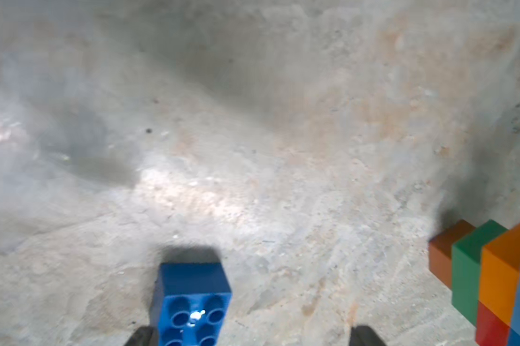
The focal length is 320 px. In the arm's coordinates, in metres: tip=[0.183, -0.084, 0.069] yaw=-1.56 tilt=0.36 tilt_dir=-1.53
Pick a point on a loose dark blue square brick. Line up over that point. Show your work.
Loose dark blue square brick: at (190, 301)
Where the gripper would land: (205, 216)
Gap right in the picture ≈ -0.012 m
Gap up in the picture ≈ -0.026 m
Picture right, in the arm's axes = (cos(yaw), sin(yaw)) = (cos(-1.56), sin(-1.56)) = (0.011, -1.000)
Picture up, in the arm's axes = (-sin(yaw), cos(yaw)) = (1.000, 0.011)
Move = gap right × picture right + gap up × picture up = -0.012 × (0.011, -1.000) + (-0.026) × (1.000, 0.011) = (-0.026, 0.012) m
New position = tip + move = (0.183, -0.084) + (-0.026, 0.012) = (0.157, -0.072) m
Distance to move = √((-0.026)² + 0.012²) = 0.029 m
Lined up before the move (within 0.02 m)? 0.029 ≥ 0.02, so no
